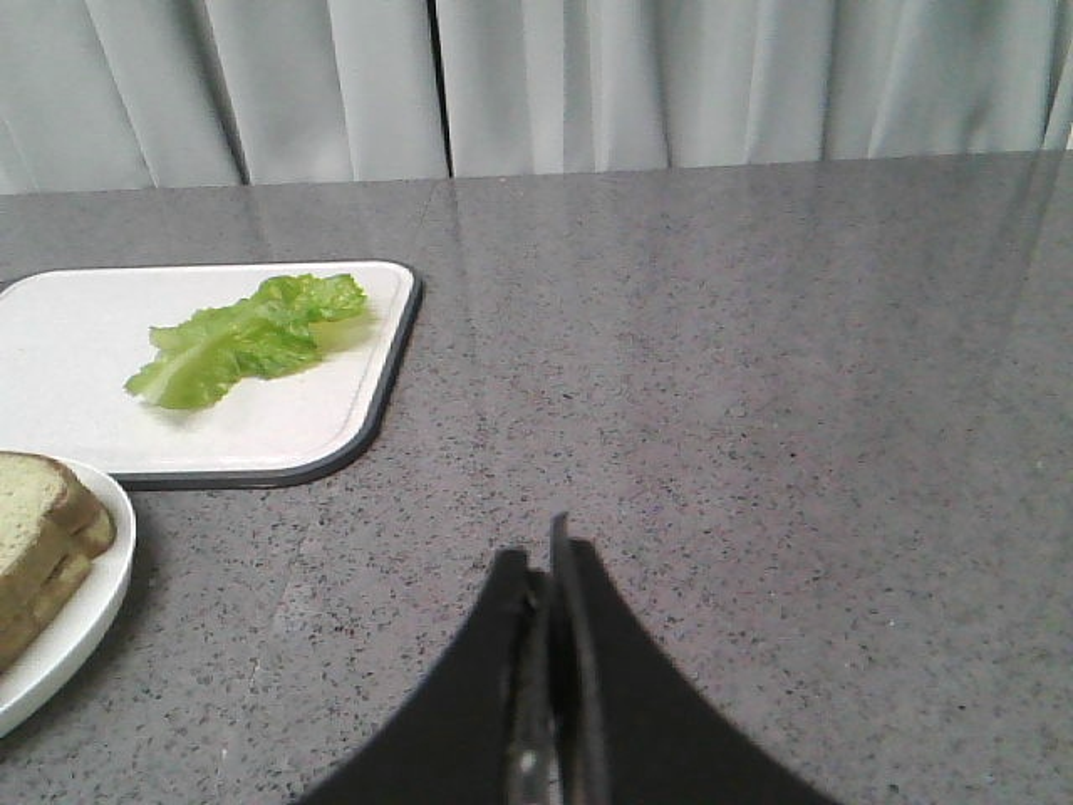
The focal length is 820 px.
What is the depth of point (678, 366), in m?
0.487
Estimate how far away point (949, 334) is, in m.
0.499
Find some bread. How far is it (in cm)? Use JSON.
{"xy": [37, 537], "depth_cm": 34.1}
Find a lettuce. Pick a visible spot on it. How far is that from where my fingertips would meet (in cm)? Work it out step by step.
Where the fingertips would meet: at (552, 609), depth ≈ 11.7 cm
Lettuce: at (242, 336), depth ≈ 50.4 cm
Ahead = object depth - fingertip depth = 50.4 - 11.7 = 38.7 cm
Right of the fingertips ≈ -17.9 cm
Down from the fingertips ≈ -6.1 cm
Total distance = sqrt(ahead^2 + right^2 + down^2) = sqrt(38.7^2 + (-17.9)^2 + (-6.1)^2) = 43.1 cm
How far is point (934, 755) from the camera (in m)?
0.282
